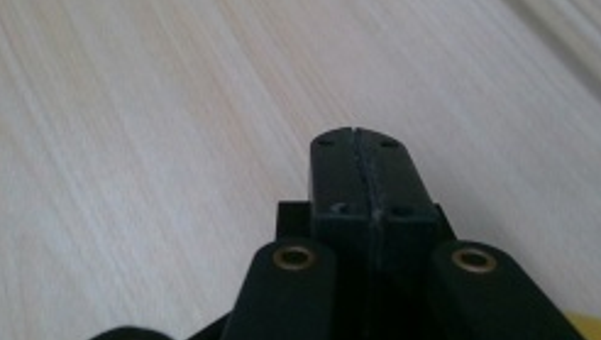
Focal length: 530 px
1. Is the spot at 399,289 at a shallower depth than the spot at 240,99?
Yes
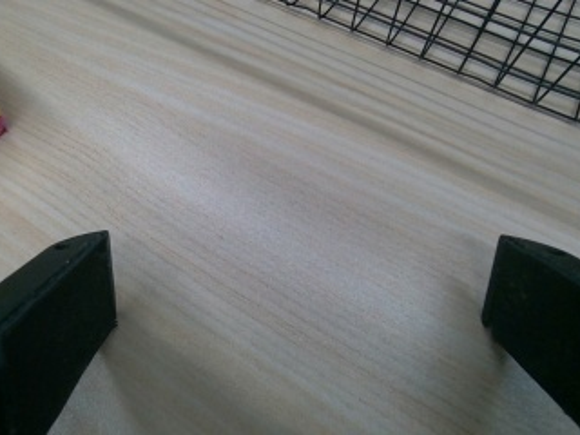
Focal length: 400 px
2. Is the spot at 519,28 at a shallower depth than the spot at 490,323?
No
